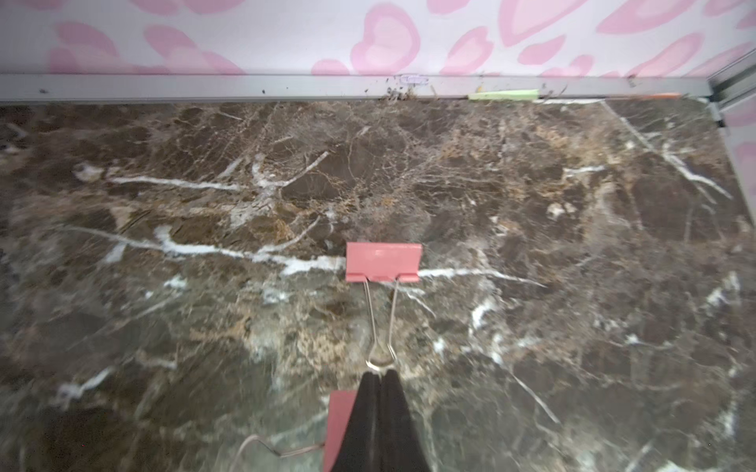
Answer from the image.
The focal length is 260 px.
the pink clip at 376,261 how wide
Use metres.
0.026 metres

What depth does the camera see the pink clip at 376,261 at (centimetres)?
17.7 centimetres

